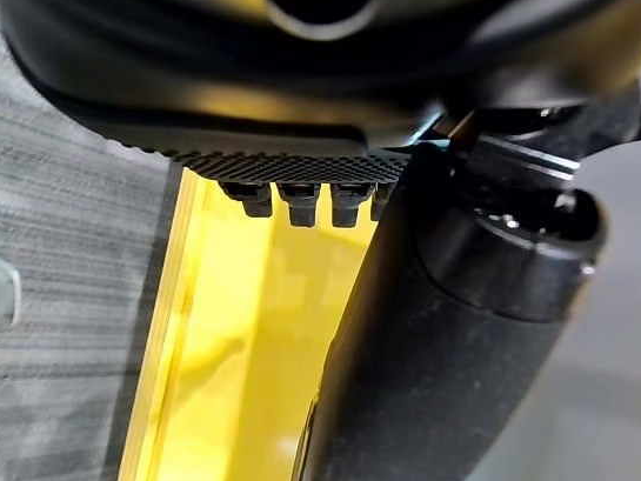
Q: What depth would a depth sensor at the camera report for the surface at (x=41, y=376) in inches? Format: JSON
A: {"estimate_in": 18.5}
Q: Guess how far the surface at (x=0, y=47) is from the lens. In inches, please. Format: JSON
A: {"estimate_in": 17.4}
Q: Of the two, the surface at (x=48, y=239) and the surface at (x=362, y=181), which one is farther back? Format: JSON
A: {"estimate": "surface at (x=48, y=239)"}
